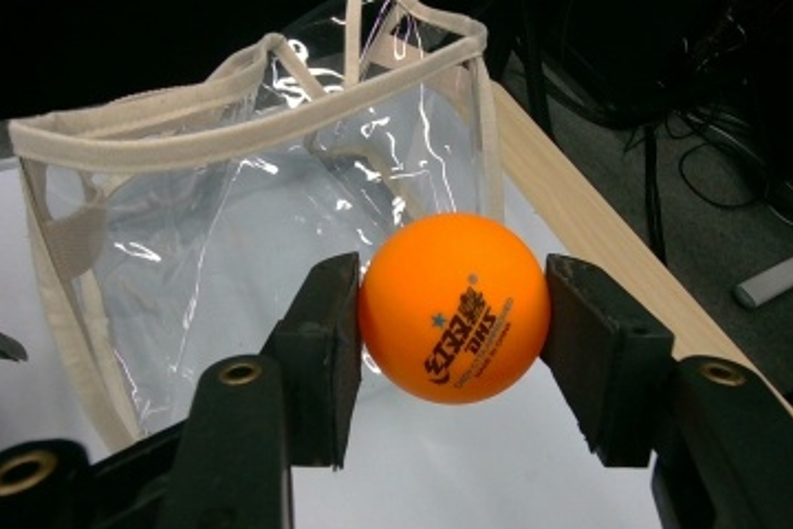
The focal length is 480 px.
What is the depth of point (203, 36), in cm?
117.7
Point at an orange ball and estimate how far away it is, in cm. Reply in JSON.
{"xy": [454, 300], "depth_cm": 7.9}
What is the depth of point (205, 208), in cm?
37.5
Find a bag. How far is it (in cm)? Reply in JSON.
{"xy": [261, 206], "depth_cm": 39.0}
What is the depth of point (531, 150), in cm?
51.0
